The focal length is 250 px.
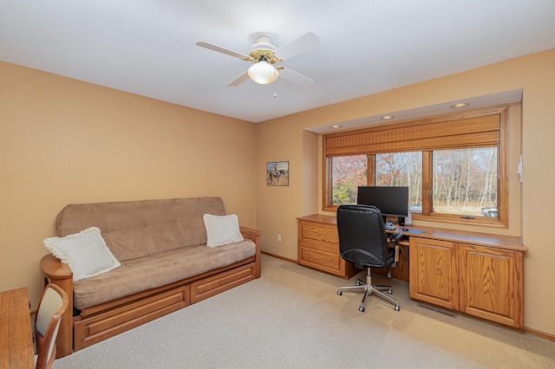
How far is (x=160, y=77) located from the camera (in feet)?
9.04

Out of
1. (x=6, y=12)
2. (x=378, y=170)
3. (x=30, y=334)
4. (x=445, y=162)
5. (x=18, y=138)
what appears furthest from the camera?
(x=378, y=170)

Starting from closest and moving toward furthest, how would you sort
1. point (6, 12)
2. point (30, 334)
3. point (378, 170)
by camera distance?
point (30, 334), point (6, 12), point (378, 170)

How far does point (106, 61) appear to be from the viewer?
2379 mm

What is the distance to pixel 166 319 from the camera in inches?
99.1

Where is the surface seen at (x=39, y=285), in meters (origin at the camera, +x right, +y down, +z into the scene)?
(-2.48, 1.05, 2.62)

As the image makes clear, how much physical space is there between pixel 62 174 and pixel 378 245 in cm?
351

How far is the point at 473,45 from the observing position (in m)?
2.09

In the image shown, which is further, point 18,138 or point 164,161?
point 164,161

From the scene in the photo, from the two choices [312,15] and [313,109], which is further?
[313,109]

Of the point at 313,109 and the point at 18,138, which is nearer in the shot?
the point at 18,138

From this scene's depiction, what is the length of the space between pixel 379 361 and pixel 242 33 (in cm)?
274

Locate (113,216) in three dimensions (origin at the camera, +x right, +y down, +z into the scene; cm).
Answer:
(-193, 38, 295)

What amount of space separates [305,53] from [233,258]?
96.4 inches

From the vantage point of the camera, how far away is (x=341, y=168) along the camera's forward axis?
4.28 m

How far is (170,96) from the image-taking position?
11.1 ft

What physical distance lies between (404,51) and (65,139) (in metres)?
3.55

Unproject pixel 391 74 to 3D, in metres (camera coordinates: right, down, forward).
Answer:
(1.20, -1.16, 2.65)

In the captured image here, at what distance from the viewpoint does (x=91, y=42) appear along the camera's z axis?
207 centimetres

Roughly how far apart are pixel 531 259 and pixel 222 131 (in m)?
4.15

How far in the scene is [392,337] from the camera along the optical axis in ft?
7.32

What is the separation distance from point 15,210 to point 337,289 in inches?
142

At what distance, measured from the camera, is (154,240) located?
312cm
